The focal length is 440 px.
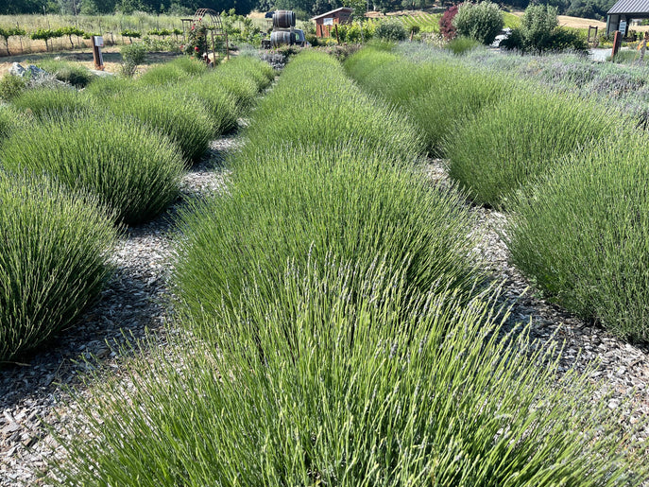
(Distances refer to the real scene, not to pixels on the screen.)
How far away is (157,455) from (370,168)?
2.08 m

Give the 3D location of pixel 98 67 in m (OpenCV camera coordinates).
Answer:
(-9.46, -7.37, 18.50)

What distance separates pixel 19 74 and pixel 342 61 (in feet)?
43.6

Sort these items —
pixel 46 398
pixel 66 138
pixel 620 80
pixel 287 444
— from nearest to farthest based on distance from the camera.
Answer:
pixel 287 444 → pixel 46 398 → pixel 66 138 → pixel 620 80

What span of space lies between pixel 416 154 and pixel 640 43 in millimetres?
34899

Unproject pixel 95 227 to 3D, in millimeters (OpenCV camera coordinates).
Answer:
(-1538, -109, 2977)

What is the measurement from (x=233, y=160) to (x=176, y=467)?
12.1 ft

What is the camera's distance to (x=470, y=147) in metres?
4.64

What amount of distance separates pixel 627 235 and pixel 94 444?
8.91 feet

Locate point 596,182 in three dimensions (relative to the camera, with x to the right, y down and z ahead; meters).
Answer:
(1.77, -0.40, 2.87)

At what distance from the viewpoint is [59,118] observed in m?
5.09

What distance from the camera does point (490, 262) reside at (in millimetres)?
3055

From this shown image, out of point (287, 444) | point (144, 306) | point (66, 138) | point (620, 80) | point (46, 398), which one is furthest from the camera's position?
point (620, 80)

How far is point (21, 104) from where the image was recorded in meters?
7.20

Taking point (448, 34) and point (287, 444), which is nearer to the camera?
point (287, 444)

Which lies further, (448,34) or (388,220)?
(448,34)

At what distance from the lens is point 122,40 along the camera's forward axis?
34.2 metres

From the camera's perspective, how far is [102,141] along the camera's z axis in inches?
161

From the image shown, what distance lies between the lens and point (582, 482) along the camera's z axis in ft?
3.53

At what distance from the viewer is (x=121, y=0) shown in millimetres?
58128

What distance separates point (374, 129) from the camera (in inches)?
167

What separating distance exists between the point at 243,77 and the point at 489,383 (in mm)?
10498

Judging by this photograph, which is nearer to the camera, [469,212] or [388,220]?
[388,220]
